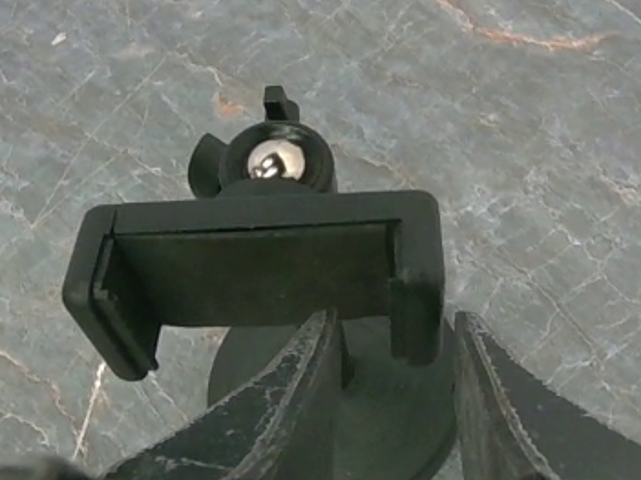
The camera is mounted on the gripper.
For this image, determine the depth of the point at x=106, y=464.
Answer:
Its depth is about 32 centimeters.
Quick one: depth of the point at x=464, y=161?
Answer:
Roughly 38 centimeters.
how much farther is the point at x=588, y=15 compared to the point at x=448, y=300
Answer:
About 8 centimeters further away.
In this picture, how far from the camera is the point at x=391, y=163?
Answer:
About 38 centimeters.
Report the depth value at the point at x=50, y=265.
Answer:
It's about 38 centimeters away.
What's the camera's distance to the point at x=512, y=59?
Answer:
Depth: 41 centimeters.
